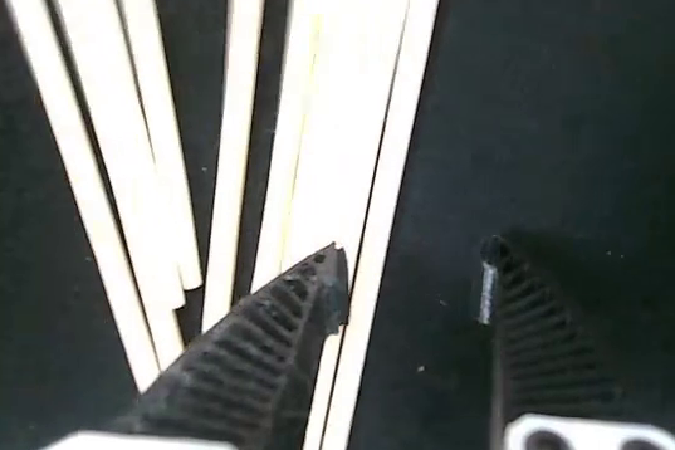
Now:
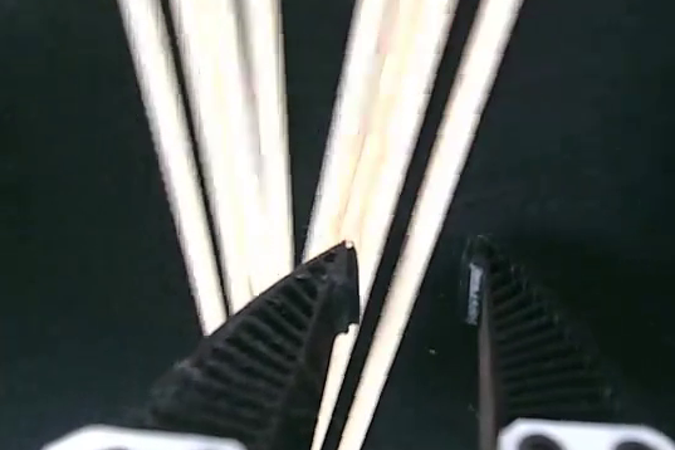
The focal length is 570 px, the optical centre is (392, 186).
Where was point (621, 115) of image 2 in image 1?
[533, 10]
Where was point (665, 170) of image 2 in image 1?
[590, 68]
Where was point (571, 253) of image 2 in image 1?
[505, 174]
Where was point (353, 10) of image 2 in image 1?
out of view
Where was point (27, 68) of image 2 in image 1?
out of view
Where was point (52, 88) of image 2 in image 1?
out of view
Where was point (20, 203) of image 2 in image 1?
out of view
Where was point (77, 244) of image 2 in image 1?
out of view
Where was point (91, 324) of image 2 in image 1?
out of view
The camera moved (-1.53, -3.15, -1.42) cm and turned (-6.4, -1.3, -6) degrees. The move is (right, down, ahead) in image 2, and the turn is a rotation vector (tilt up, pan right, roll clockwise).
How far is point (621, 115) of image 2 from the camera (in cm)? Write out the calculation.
In image 1: (533, 10)
Lens distortion: small
Without the rotation = (533, 10) rotated by (6.4, 1.3, 6) degrees = (575, -46)
Disparity in y = -46 - 115 = -161 px
Pixels from centre = -46 - 186 = -232 px
Depth = (focal length * move down - pixels from centre * move ahead) / disparity = (570 * (-3.15) - (-232) * (-1.42)) / (-161) = (-1795.5 - 329.44) / (-161) = -2124.94 / (-161) = 13.2 cm
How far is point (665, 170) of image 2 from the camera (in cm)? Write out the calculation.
In image 1: (590, 68)
Lens distortion: small
Without the rotation = (590, 68) rotated by (6.4, 1.3, 6) degrees = (626, 22)
Disparity in y = 22 - 170 = -148 px
Pixels from centre = 22 - 186 = -164 px
Depth = (focal length * move down - pixels from centre * move ahead) / disparity = (570 * (-3.15) - (-164) * (-1.42)) / (-148) = (-1795.5 - 232.88) / (-148) = -2028.38 / (-148) = 13.7 cm
